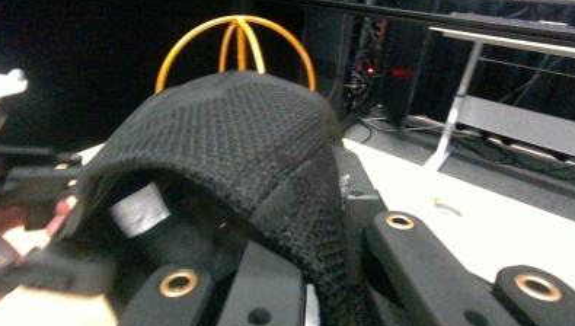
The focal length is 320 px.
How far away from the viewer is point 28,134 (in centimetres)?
100.6

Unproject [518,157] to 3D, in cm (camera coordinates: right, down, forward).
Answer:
(139.7, -3.1, 188.2)

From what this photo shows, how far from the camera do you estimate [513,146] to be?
1.965 metres

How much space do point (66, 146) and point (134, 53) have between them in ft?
1.354

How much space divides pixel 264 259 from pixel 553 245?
0.524 metres

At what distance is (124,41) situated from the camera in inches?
44.43

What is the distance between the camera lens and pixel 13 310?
0.308 m

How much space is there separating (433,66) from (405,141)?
542 mm

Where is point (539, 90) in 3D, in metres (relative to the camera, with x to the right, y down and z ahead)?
(1.323, -0.379, 1.631)

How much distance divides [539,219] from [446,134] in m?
1.358

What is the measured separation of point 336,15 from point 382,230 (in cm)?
158.3

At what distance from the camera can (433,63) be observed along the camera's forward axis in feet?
6.684

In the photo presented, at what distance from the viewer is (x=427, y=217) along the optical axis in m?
0.459

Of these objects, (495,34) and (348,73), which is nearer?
(495,34)

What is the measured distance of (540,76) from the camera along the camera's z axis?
1.611 metres

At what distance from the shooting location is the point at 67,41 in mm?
989

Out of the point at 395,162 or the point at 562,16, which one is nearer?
the point at 395,162

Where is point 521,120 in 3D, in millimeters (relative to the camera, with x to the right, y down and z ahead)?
(1120, -205, 1487)

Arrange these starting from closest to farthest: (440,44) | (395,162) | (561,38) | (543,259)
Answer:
(543,259) → (395,162) → (561,38) → (440,44)

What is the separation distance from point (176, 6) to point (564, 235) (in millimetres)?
1354

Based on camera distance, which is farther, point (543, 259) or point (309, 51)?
point (309, 51)

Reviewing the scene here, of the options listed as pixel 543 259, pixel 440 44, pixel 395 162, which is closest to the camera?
pixel 543 259

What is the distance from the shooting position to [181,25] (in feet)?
4.227
